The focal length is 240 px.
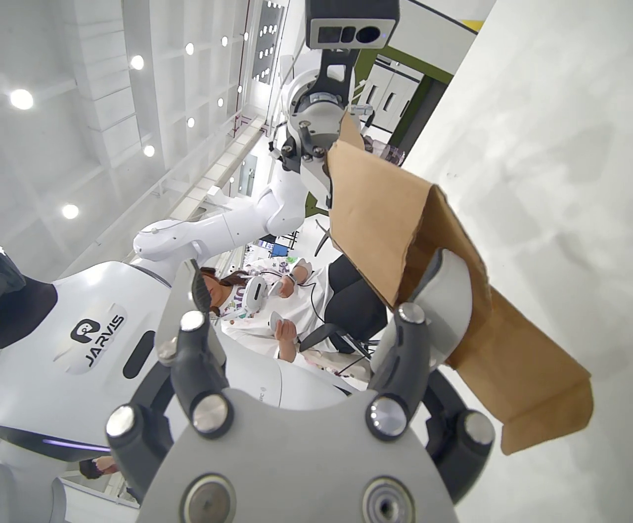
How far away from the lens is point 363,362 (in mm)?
897

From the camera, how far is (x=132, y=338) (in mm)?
329

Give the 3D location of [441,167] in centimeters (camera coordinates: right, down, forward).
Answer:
(24.2, -15.0, 41.2)

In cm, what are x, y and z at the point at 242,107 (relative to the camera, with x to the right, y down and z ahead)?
(-194.5, -423.1, 684.8)

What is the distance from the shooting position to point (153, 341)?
0.35 m

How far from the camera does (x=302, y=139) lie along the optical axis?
0.686ft

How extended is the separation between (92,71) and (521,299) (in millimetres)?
5563

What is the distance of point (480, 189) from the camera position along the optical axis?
308 millimetres

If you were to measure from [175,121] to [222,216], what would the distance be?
6.01 metres

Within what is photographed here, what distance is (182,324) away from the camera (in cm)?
8.0

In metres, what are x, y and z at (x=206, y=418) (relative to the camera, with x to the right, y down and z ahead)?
(-0.024, 0.040, 0.054)

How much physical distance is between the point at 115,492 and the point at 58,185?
15.189 feet

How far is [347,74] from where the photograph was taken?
0.782 ft

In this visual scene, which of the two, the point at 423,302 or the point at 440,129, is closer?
the point at 423,302

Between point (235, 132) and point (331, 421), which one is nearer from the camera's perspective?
point (331, 421)

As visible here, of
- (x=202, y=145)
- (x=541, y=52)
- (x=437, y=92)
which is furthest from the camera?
(x=202, y=145)

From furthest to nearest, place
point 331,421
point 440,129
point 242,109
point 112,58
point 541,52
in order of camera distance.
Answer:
1. point 242,109
2. point 112,58
3. point 440,129
4. point 541,52
5. point 331,421

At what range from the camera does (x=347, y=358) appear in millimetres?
891

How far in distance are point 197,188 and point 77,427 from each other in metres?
6.62

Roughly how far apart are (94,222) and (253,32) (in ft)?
19.95

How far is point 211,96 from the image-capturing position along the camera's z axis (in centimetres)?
580.8

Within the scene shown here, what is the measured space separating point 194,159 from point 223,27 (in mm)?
3203

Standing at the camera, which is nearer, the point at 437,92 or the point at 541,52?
the point at 541,52
